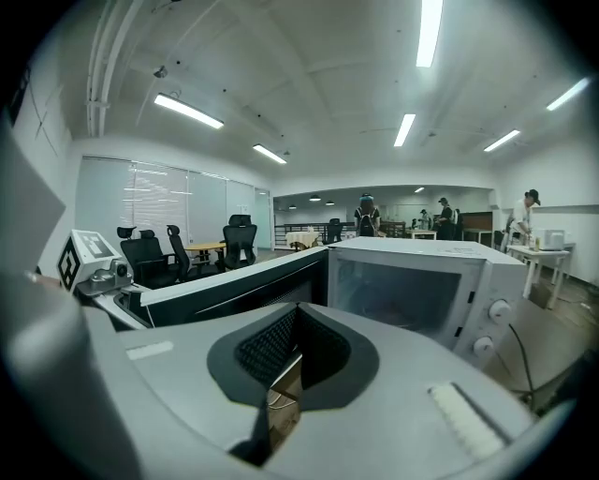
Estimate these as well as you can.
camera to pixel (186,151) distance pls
8 feet
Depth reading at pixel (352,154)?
14 feet
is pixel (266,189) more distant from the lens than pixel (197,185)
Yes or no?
Yes
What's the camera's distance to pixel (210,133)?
9 feet
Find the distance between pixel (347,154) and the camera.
14 feet
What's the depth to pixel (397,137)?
7 feet
